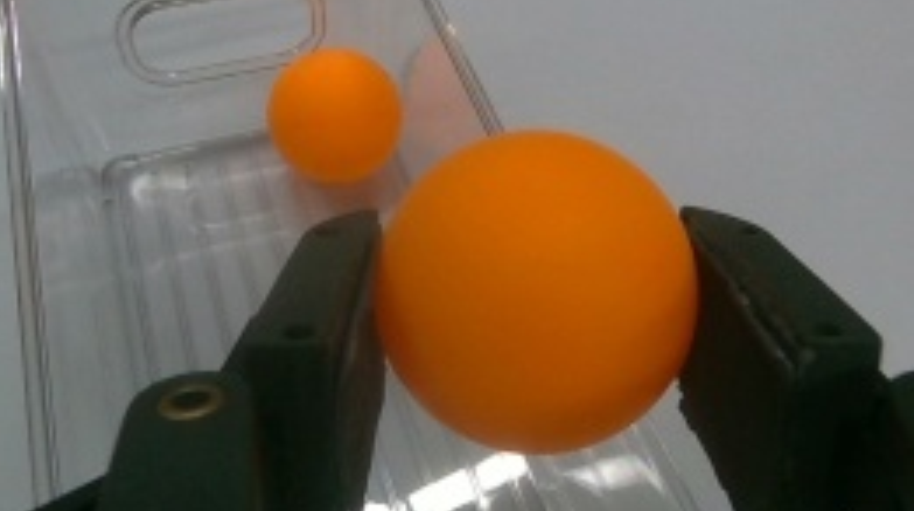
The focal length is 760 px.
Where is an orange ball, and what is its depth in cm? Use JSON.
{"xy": [334, 113], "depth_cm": 21.6}
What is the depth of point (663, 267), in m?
0.075
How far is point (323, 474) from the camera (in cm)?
7.3
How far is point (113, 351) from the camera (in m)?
0.207
